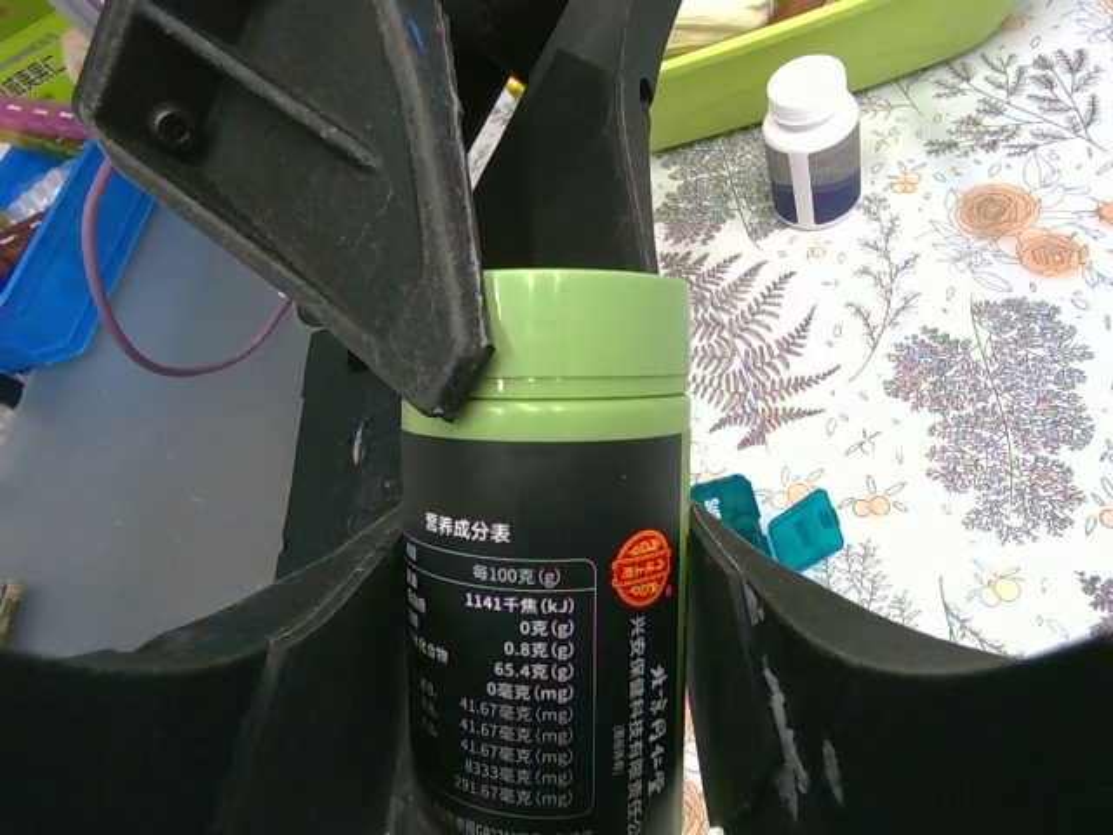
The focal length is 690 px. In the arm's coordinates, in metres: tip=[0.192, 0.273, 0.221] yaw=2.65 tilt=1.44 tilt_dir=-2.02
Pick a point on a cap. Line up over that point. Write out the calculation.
Cap: at (583, 322)
Spot straight below the gripper: (550, 512)
Gap right in the image ≈ 0.029 m
Gap up in the image ≈ -0.003 m
Image right, in the arm's axes = (cos(yaw), sin(yaw)) = (cos(2.65), sin(2.65)) = (-0.882, 0.472)
Image up, in the arm's axes = (-sin(yaw), cos(yaw)) = (-0.472, -0.882)
Move = gap right · image right + gap up · image up = 0.029 · (-0.882, 0.472) + (-0.003) · (-0.472, -0.882) = (-0.024, 0.016) m
Goal = tip + move = (0.192, 0.273) + (-0.024, 0.016) = (0.168, 0.289) m
Length of the move = √((-0.024)² + 0.016²) = 0.029 m
Already lined up (within 0.02 m)? 0.029 ≥ 0.02, so no
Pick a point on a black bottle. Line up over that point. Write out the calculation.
Black bottle: at (531, 470)
Spot straight below the gripper: (550, 512)
Gap right in the image ≈ 0.017 m (measured in the arm's xy plane; from this camera angle, the point appears left of the landing spot)
Gap up in the image ≈ -0.019 m (measured in the arm's xy plane; from this camera angle, the point appears above the landing spot)
Image right, in the arm's axes = (cos(yaw), sin(yaw)) = (cos(2.65), sin(2.65)) = (-0.882, 0.472)
Image up, in the arm's axes = (-sin(yaw), cos(yaw)) = (-0.472, -0.882)
Move = gap right · image right + gap up · image up = 0.017 · (-0.882, 0.472) + (-0.019) · (-0.472, -0.882) = (-0.006, 0.025) m
Goal = tip + move = (0.192, 0.273) + (-0.006, 0.025) = (0.186, 0.298) m
Length of the move = √((-0.006)² + 0.025²) = 0.026 m
Already lined up (within 0.02 m)? 0.026 ≥ 0.02, so no
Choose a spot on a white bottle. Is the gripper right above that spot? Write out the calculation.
White bottle: at (813, 140)
Spot straight below the gripper: (550, 512)
Gap right in the image ≈ 0.096 m
Gap up in the image ≈ 0.257 m
Image right, in the arm's axes = (cos(yaw), sin(yaw)) = (cos(2.65), sin(2.65)) = (-0.882, 0.472)
Image up, in the arm's axes = (-sin(yaw), cos(yaw)) = (-0.472, -0.882)
Move = gap right · image right + gap up · image up = 0.096 · (-0.882, 0.472) + 0.257 · (-0.472, -0.882) = (-0.206, -0.181) m
Goal = tip + move = (0.192, 0.273) + (-0.206, -0.181) = (-0.014, 0.092) m
Length of the move = √((-0.206)² + (-0.181)²) = 0.274 m
Lined up (within 0.02 m)? 0.274 ≥ 0.02, so no
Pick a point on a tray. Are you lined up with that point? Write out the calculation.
Tray: at (926, 49)
Spot straight below the gripper: (550, 512)
Gap right in the image ≈ 0.180 m
Gap up in the image ≈ 0.356 m
Image right, in the arm's axes = (cos(yaw), sin(yaw)) = (cos(2.65), sin(2.65)) = (-0.882, 0.472)
Image up, in the arm's axes = (-sin(yaw), cos(yaw)) = (-0.472, -0.882)
Move = gap right · image right + gap up · image up = 0.180 · (-0.882, 0.472) + 0.356 · (-0.472, -0.882) = (-0.327, -0.229) m
Goal = tip + move = (0.192, 0.273) + (-0.327, -0.229) = (-0.135, 0.044) m
Length of the move = √((-0.327)² + (-0.229)²) = 0.399 m
Lined up (within 0.02 m)? 0.399 ≥ 0.02, so no
